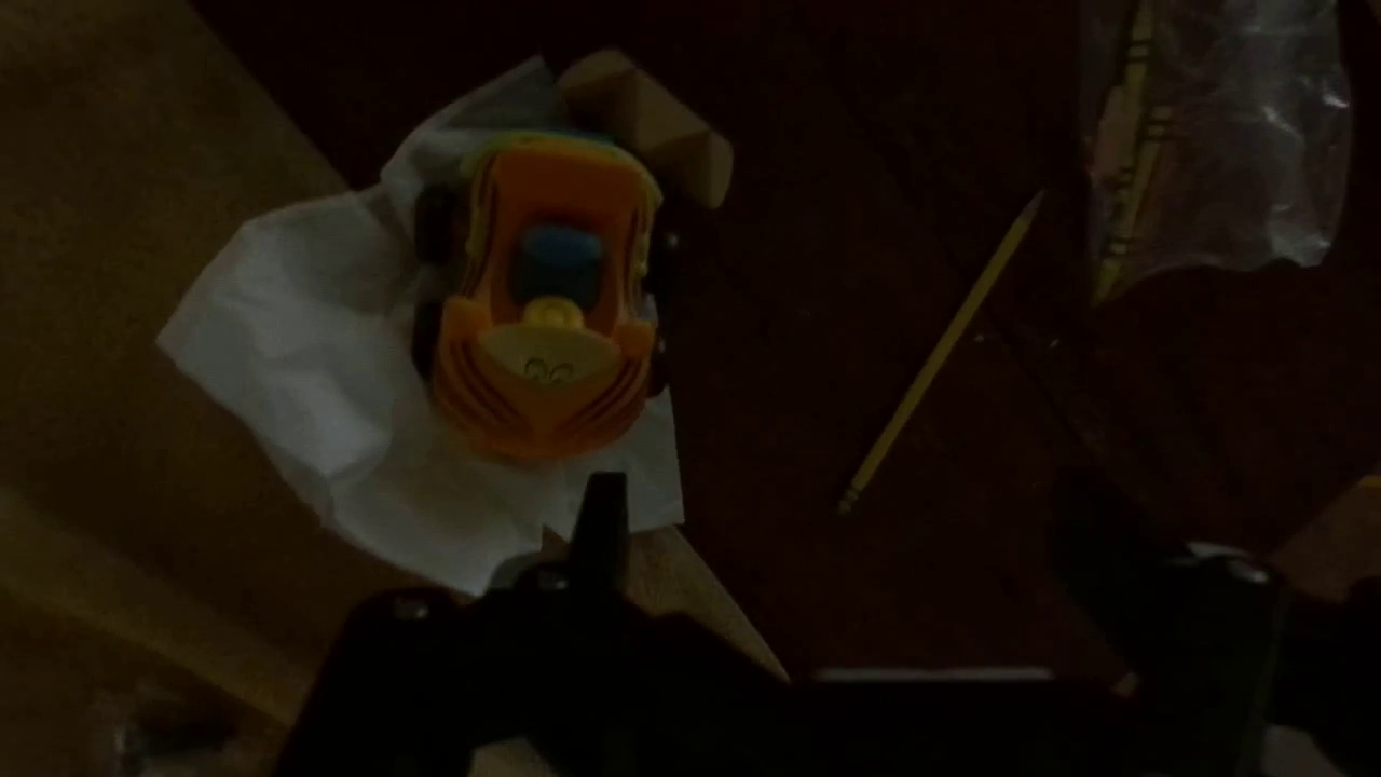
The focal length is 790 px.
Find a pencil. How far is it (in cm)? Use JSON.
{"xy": [1014, 239], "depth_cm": 35.5}
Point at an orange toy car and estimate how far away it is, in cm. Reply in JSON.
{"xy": [534, 346], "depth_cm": 25.9}
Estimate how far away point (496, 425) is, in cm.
27.6
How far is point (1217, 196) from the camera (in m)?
0.344
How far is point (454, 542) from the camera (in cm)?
32.0
